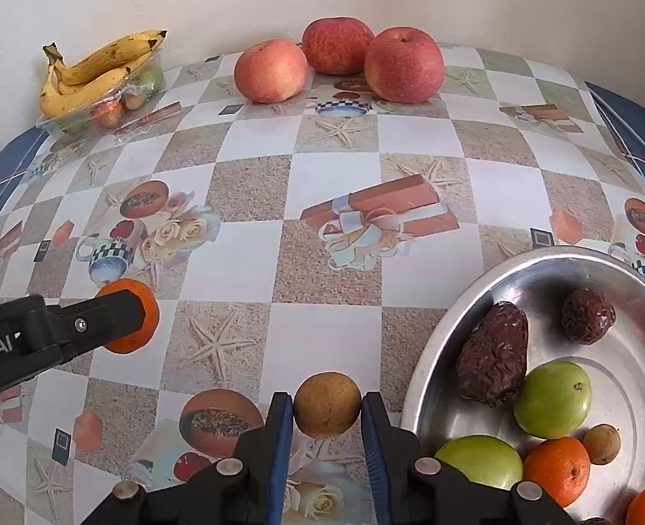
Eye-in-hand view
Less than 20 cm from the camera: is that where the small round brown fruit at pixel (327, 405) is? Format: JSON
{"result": true}
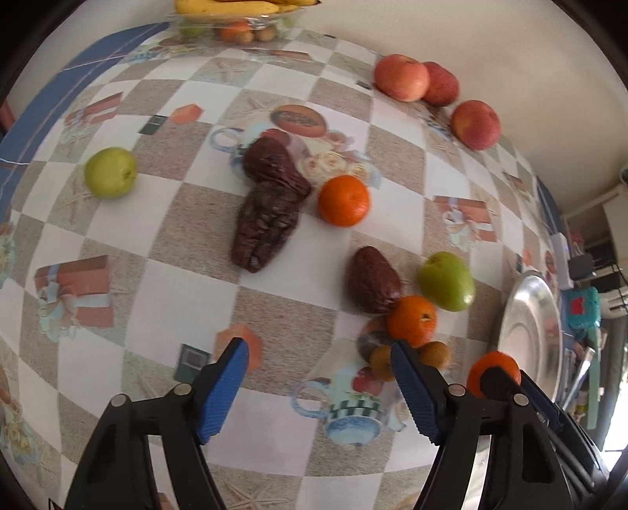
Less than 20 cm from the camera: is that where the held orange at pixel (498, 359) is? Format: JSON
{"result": true}
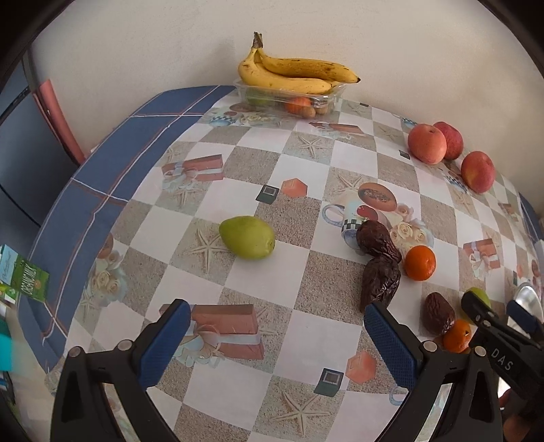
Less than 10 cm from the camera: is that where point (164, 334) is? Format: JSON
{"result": true}
